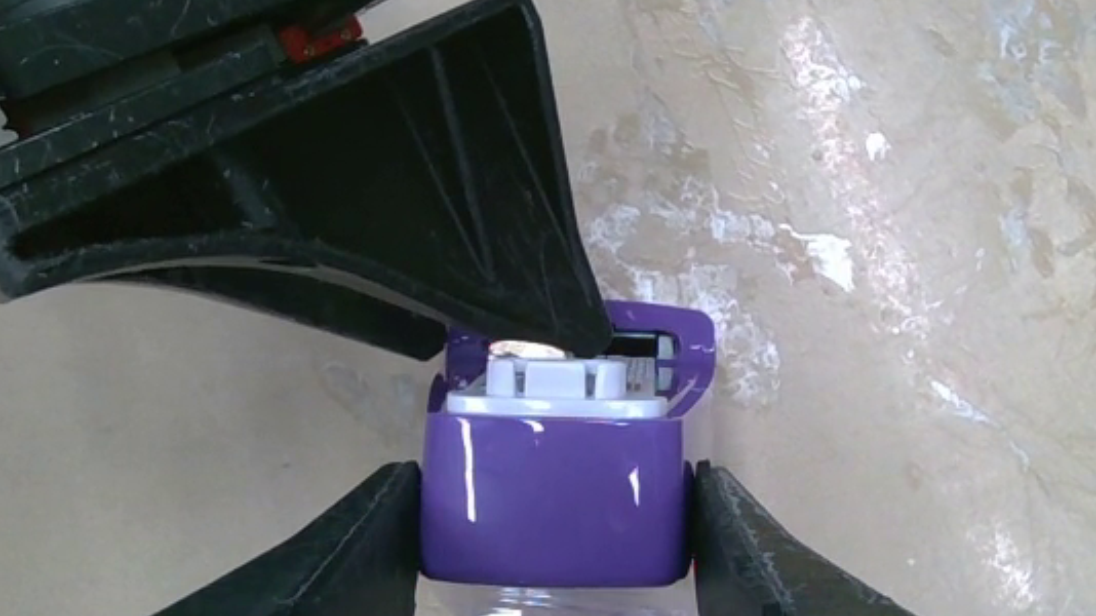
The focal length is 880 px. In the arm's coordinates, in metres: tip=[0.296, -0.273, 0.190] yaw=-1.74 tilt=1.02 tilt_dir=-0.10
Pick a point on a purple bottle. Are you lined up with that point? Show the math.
Purple bottle: pixel (569, 440)
Spot straight below the gripper: (557, 495)
Gap right in the image ≈ 0.006 m
Gap up in the image ≈ 0.007 m
Image right, in the arm's axes = (cos(yaw), sin(yaw)) = (cos(-1.74), sin(-1.74)) = (-0.168, -0.986)
Image up, in the arm's axes = (-sin(yaw), cos(yaw)) = (0.986, -0.168)
Move = gap right · image right + gap up · image up = 0.006 · (-0.168, -0.986) + 0.007 · (0.986, -0.168) = (0.006, -0.007) m
Goal = tip + move = (0.296, -0.273) + (0.006, -0.007) = (0.302, -0.280) m
Distance to move = √(0.006² + (-0.007)²) = 0.009 m
Lined up (within 0.02 m)? 0.009 < 0.02, so yes
